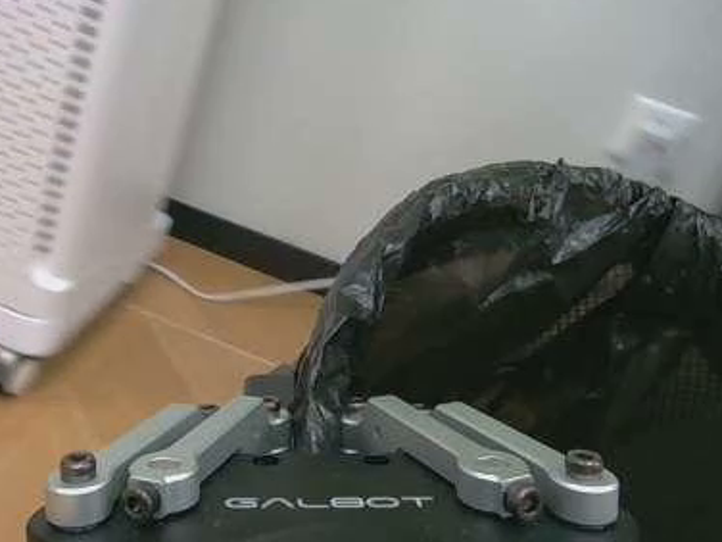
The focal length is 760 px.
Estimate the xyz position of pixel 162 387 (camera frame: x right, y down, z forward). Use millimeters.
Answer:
(-224, 131, 845)

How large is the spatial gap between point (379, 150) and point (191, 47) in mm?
367

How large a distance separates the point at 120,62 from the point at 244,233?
0.55m

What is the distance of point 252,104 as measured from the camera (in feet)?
3.57

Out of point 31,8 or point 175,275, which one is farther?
point 175,275

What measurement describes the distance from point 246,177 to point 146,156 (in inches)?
13.71

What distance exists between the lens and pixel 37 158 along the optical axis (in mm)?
634

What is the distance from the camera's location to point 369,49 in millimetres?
1037

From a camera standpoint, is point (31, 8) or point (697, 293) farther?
point (31, 8)

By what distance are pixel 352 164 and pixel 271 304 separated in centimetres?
23.5

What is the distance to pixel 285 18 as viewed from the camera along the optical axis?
1.03 metres

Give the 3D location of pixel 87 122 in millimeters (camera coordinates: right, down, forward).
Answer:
(-236, -128, 625)

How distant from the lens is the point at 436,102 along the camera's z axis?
1.05m

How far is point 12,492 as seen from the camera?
2.102ft

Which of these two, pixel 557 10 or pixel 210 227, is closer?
pixel 557 10

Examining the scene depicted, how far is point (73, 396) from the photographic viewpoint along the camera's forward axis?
2.548ft

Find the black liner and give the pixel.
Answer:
(571, 300)

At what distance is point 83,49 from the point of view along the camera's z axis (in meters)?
0.60
